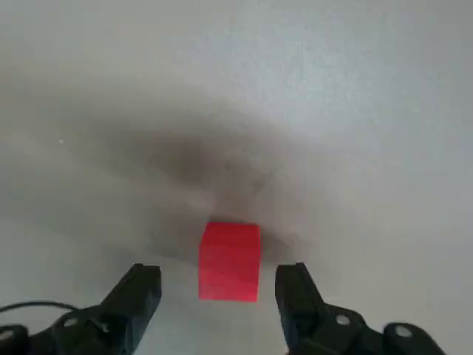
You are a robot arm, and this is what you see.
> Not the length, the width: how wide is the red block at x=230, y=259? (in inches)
The width of the red block at x=230, y=259 is 1.4in.
